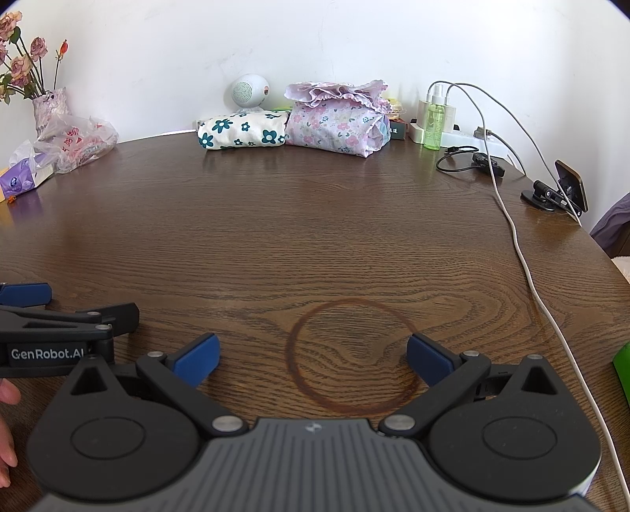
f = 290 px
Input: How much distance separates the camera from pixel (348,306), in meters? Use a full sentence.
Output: The depth of pixel (348,306) is 0.185 m.
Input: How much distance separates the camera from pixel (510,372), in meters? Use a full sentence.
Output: The depth of pixel (510,372) is 0.075 m.
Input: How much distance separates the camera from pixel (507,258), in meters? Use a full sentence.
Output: The depth of pixel (507,258) is 0.227 m.
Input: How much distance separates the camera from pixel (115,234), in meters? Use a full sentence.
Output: The depth of pixel (115,234) is 0.257 m.
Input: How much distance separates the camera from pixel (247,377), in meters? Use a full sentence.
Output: The depth of pixel (247,377) is 0.143 m.
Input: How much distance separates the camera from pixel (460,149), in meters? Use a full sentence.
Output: The depth of pixel (460,149) is 0.495 m.
